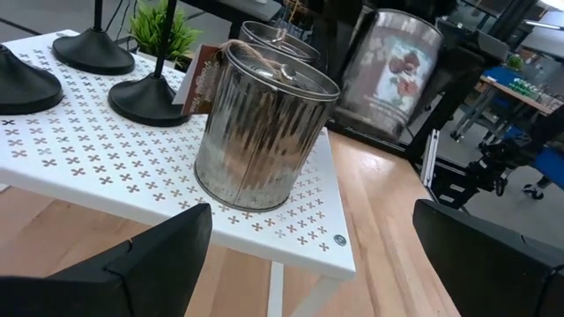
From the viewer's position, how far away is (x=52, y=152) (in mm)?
172

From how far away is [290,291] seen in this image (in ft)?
1.045

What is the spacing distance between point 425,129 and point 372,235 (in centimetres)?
41.7

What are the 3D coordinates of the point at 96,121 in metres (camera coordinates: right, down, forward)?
(-0.141, -0.030, 0.211)

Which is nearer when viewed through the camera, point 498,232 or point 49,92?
point 498,232

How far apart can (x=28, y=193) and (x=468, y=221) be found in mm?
383

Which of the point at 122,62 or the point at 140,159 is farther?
the point at 122,62

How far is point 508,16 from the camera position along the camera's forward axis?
592 mm

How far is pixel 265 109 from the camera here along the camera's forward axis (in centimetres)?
15.5

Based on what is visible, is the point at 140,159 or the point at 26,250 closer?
the point at 140,159

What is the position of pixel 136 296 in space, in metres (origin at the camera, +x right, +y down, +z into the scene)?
(-0.033, 0.030, 0.063)

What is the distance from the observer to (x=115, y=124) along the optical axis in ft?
0.711

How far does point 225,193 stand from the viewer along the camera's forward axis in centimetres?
18.9

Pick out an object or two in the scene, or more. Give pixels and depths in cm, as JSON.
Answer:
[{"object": "silver holder", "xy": [264, 133], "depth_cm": 16.3}]

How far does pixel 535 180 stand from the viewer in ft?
11.369

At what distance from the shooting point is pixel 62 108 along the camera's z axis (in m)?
0.208

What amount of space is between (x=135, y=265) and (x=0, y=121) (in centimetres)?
19.0

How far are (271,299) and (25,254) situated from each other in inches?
9.04
